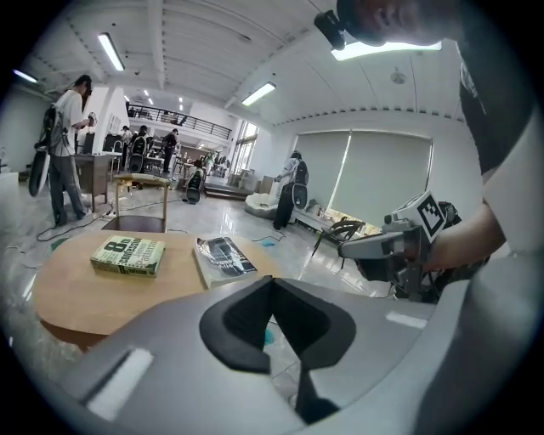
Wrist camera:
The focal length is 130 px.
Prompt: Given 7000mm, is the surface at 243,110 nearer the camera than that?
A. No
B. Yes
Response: B.

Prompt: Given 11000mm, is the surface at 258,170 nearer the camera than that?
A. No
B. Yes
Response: B.

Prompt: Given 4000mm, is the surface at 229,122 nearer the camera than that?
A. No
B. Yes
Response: A.

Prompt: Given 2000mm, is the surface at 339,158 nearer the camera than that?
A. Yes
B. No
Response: B.

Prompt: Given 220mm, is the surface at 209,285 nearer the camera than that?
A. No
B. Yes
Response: A.

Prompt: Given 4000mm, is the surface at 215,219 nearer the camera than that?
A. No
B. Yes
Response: B.

